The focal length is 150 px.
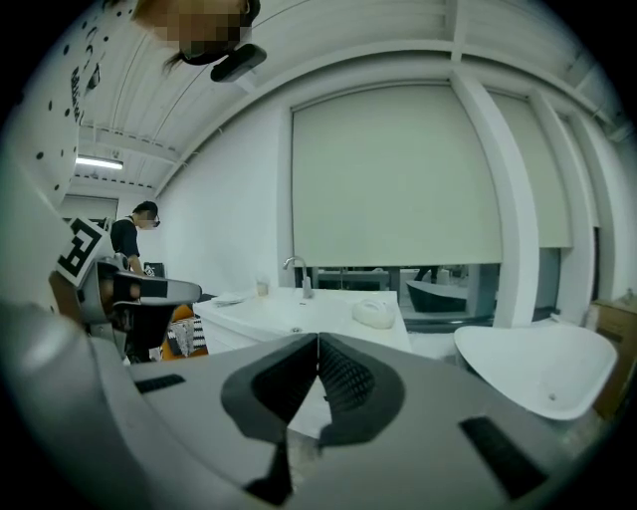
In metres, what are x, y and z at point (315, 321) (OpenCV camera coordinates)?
(-0.025, 0.306, 0.694)

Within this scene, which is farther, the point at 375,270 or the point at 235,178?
the point at 375,270

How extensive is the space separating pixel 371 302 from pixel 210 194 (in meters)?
1.905

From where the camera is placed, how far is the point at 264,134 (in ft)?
3.624

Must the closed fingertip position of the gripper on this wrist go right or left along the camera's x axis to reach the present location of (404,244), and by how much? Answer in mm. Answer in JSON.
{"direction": "right", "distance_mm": 549}

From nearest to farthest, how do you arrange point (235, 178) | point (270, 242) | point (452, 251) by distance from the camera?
point (452, 251)
point (270, 242)
point (235, 178)

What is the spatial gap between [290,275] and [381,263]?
2.299 ft

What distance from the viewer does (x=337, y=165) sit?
3.401ft

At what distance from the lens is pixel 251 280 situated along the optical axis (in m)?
1.166

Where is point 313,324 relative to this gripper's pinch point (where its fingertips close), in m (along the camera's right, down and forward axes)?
(-0.026, 0.257, 0.563)

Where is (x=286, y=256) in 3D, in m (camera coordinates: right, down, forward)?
(-0.265, -0.010, 1.156)

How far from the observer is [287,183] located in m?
1.161

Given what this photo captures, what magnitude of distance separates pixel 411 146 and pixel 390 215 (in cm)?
54.3

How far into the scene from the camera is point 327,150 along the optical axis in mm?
1061

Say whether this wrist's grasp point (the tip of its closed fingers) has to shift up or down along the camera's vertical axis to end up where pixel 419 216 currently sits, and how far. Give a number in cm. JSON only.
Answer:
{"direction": "up", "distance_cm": 31.7}

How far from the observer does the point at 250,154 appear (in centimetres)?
116.5

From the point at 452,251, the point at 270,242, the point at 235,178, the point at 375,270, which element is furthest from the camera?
the point at 375,270

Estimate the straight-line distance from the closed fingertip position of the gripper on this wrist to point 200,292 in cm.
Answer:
15.7

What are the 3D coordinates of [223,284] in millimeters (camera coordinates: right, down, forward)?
(-956, 262, 1328)

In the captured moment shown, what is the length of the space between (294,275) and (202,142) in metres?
2.421

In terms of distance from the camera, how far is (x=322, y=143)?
3.520 feet

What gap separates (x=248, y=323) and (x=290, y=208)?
0.949 metres

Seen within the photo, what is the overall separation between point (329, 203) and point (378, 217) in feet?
1.207

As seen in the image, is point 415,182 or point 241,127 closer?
point 415,182

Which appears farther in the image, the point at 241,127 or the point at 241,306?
the point at 241,127

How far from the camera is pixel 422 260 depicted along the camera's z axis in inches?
33.44

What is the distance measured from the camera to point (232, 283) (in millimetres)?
1268
